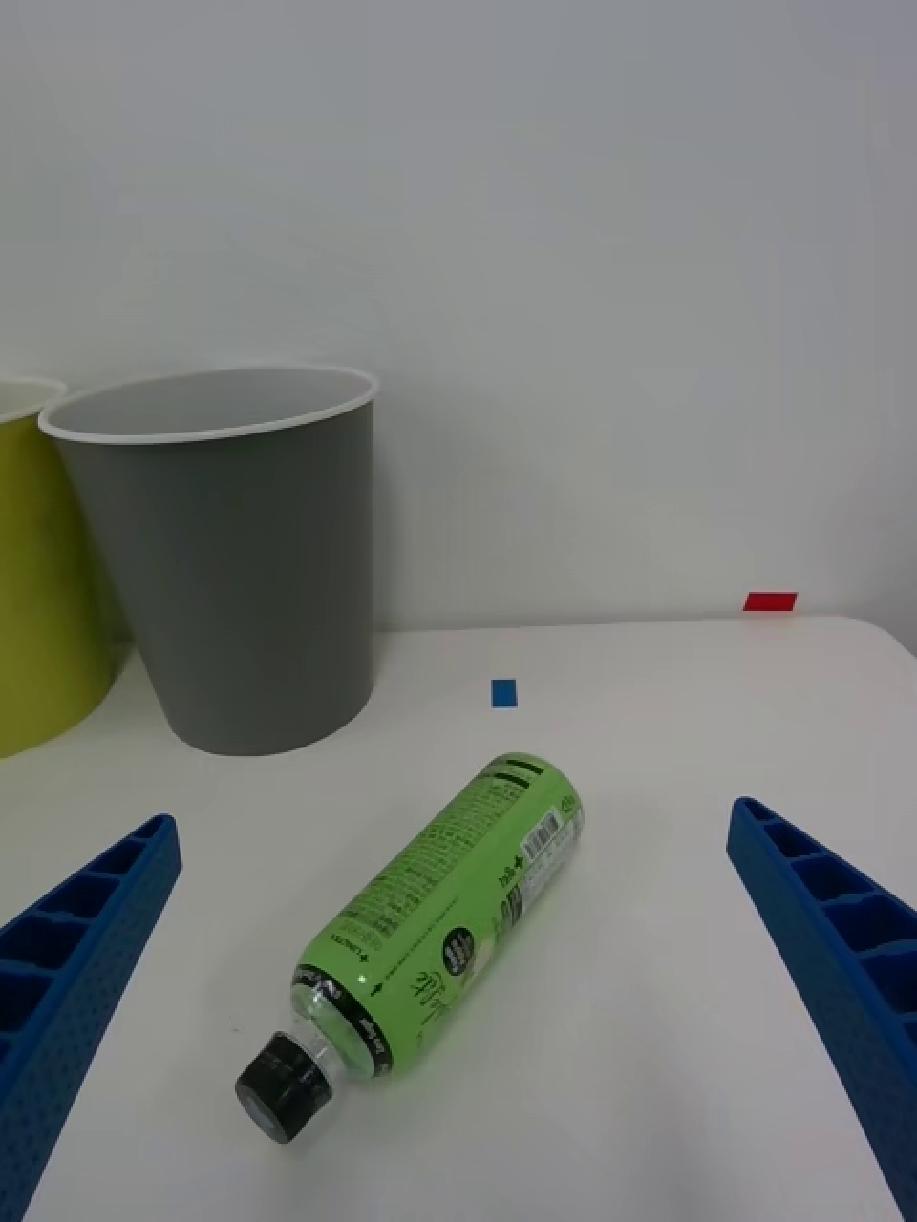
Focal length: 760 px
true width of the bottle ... 6.4 cm
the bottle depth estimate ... 32.8 cm
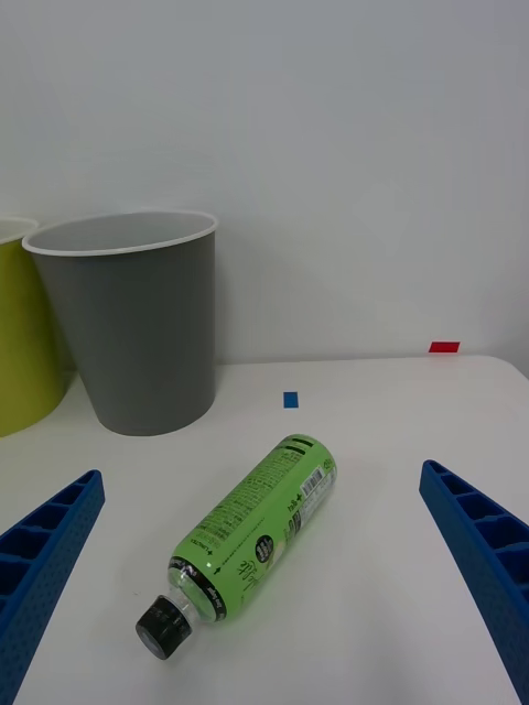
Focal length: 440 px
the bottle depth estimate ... 32.0 cm
